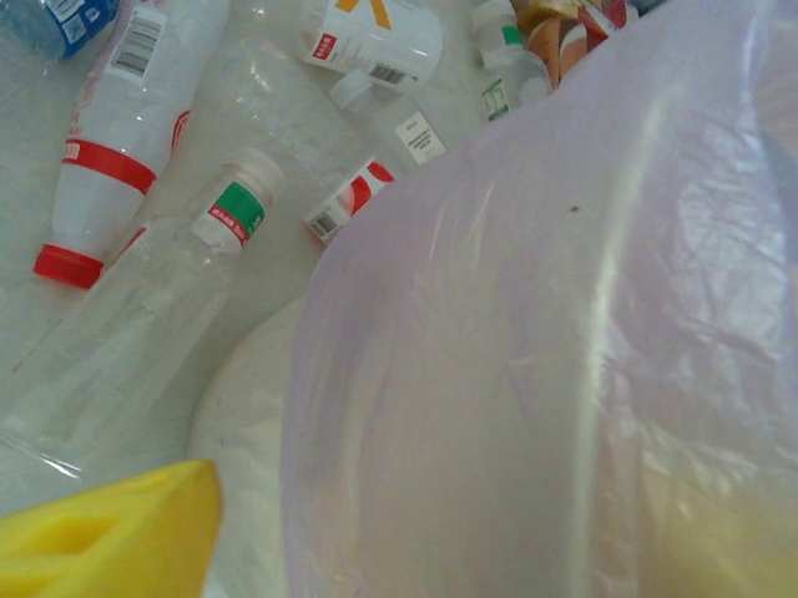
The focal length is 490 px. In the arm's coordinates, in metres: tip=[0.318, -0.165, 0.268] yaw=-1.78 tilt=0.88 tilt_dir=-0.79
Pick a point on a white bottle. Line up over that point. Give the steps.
White bottle: pixel (137, 94)
Going straight down, the gripper lands at: (168, 443)
Offset right in the picture ≈ -0.043 m
Offset up in the picture ≈ 0.189 m
Picture right, in the arm's axes = (cos(yaw), sin(yaw)) = (cos(-1.78), sin(-1.78)) = (-0.208, -0.978)
Picture up, in the arm's axes = (-sin(yaw), cos(yaw)) = (0.978, -0.208)
Move = offset right × picture right + offset up × picture up = -0.043 × (-0.208, -0.978) + 0.189 × (0.978, -0.208) = (0.194, 0.003) m
Target = tip + move = (0.318, -0.165) + (0.194, 0.003) = (0.512, -0.162) m
Distance to move = √(0.194² + 0.003²) = 0.194 m
Lined up already (within 0.02 m)? 0.194 ≥ 0.02, so no
